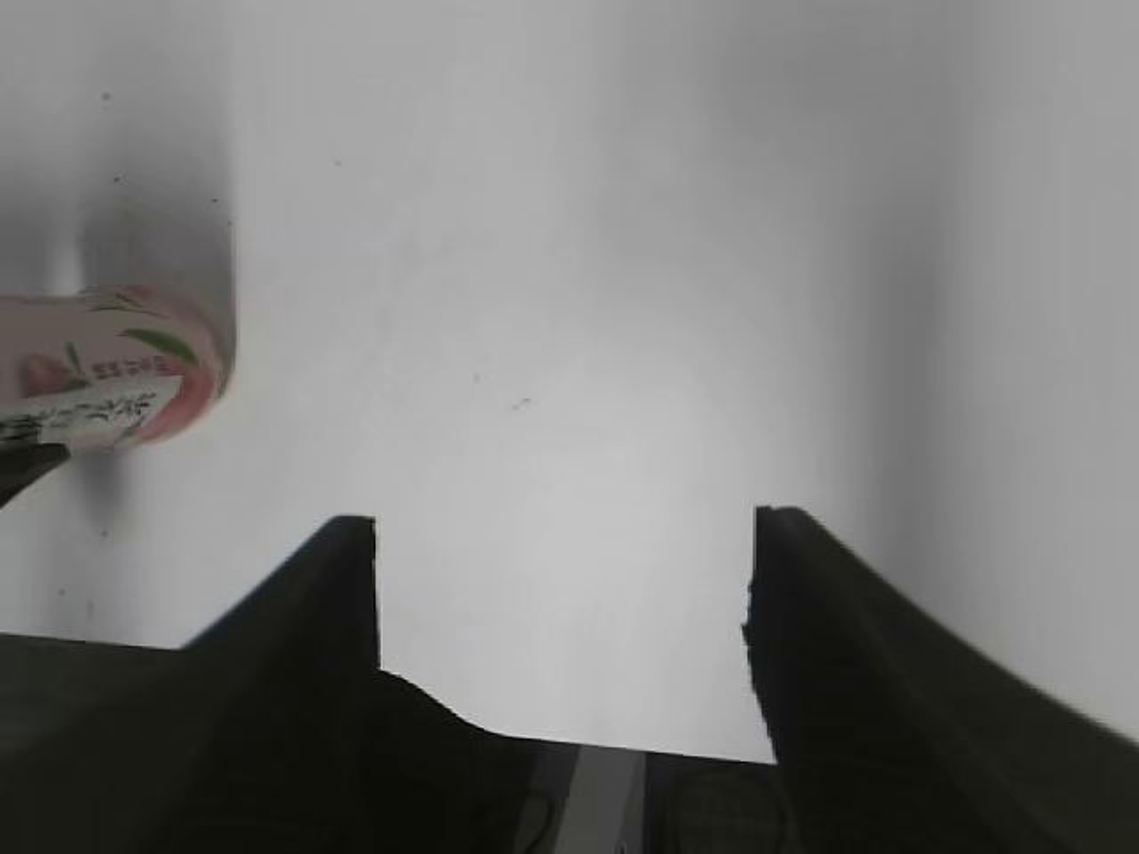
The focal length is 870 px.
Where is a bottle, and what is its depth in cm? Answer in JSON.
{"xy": [109, 369], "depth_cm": 29.0}
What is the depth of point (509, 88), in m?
0.324
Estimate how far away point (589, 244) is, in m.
0.330
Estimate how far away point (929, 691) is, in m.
0.076
